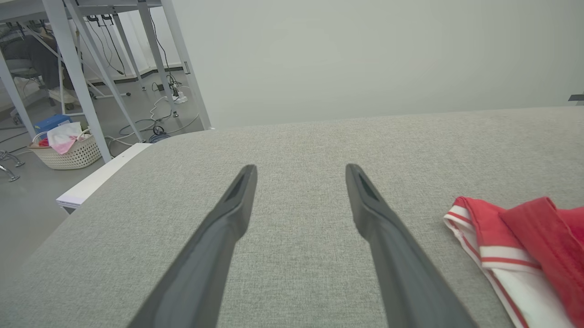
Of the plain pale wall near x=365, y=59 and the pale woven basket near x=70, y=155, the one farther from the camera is the pale woven basket.
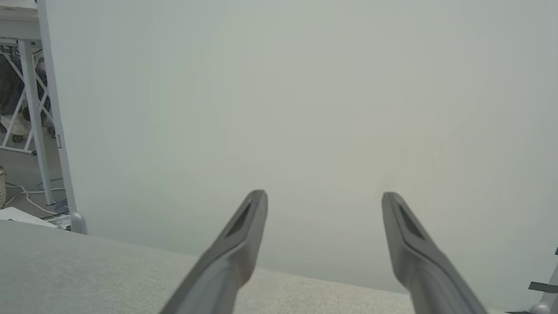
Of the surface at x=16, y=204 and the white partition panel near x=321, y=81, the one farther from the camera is the surface at x=16, y=204.
